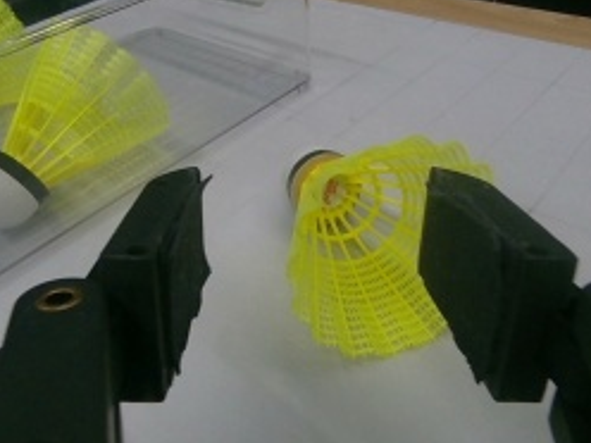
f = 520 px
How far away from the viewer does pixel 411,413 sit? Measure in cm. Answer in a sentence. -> Relative to the camera, pixel 411,413 sits at a depth of 14.0 centimeters.
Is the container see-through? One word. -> Yes
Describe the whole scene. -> Two dark gripper fingers frame a yellow shuttlecock lying on a white surface. To the left, a clear plastic container holds more yellow shuttlecock material, including one with a white base and a dark band.
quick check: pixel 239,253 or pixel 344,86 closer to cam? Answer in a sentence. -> Out of pixel 239,253 and pixel 344,86, closest to the camera is pixel 239,253.
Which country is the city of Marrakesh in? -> Marrakesh is in Morocco.
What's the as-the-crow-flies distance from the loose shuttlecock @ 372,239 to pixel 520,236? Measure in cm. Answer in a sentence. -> The loose shuttlecock @ 372,239 and pixel 520,236 sit about 10.1 centimeters from each other.
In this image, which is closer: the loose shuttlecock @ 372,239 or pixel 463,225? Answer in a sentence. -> In this photo, of the loose shuttlecock @ 372,239 and pixel 463,225, the one closer to the camera is pixel 463,225.
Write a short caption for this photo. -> A robot gripper reaches toward a yellow object on a white tabletop.
